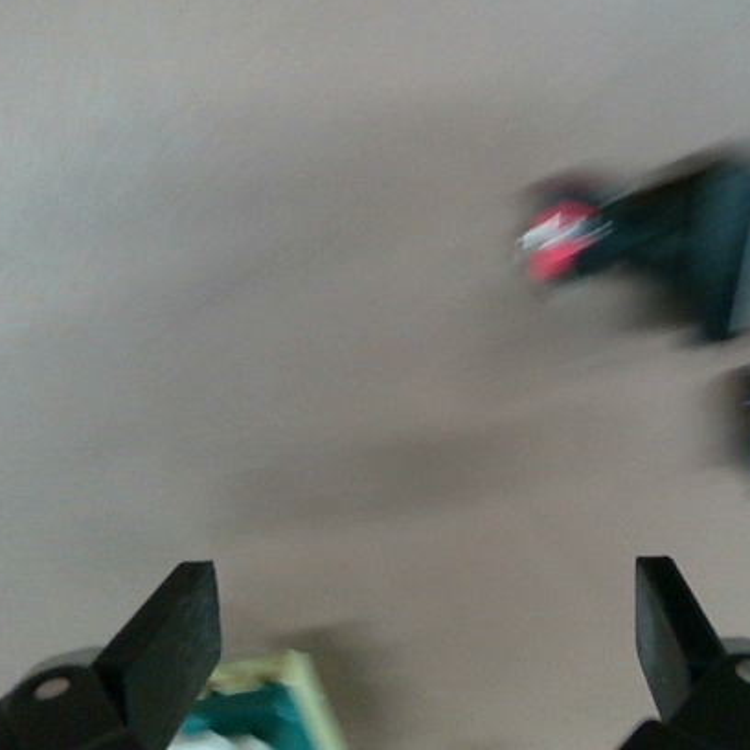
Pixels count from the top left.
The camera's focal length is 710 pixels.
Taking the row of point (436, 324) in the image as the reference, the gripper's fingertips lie below it.
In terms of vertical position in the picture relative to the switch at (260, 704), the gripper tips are further up.
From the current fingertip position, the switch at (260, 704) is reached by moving 6.6 cm left, 9.3 cm down and 8.3 cm forward.
